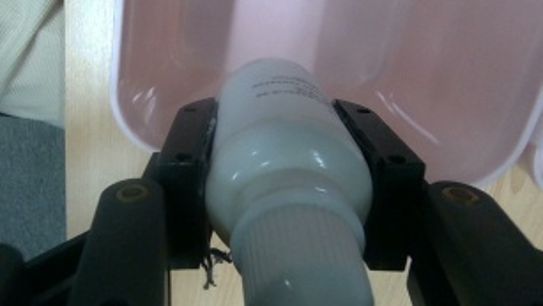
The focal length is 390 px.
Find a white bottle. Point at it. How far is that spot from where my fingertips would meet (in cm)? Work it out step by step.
Where the fingertips would meet: at (265, 137), depth ≈ 11.2 cm
White bottle: at (289, 181), depth ≈ 6.8 cm
Ahead = object depth - fingertip depth = 6.8 - 11.2 = -4.4 cm
Right of the fingertips ≈ 0.1 cm
Down from the fingertips ≈ 0.5 cm
Total distance = √(ahead² + right² + down²) = √((-4.4)² + 0.1² + 0.5²) = 4.4 cm
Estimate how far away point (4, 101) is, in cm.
32.3
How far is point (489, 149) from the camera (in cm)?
16.0
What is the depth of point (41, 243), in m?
1.029
